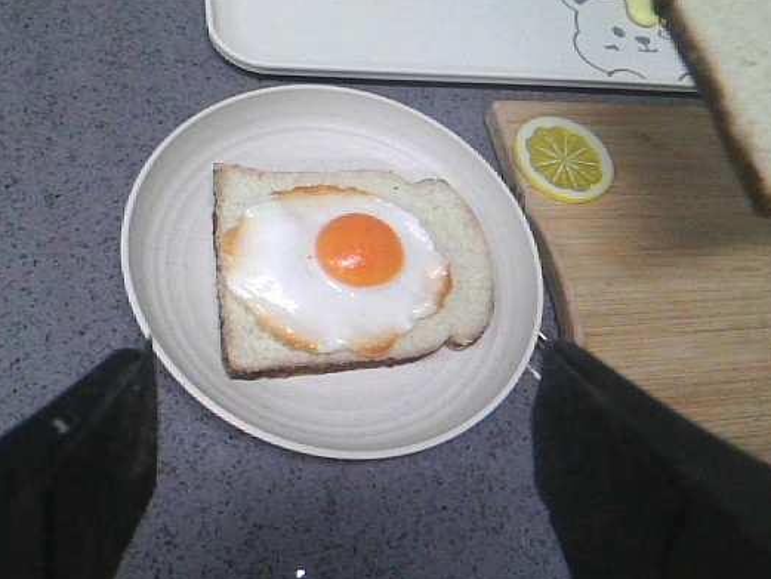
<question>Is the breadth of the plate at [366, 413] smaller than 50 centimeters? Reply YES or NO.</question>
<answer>YES</answer>
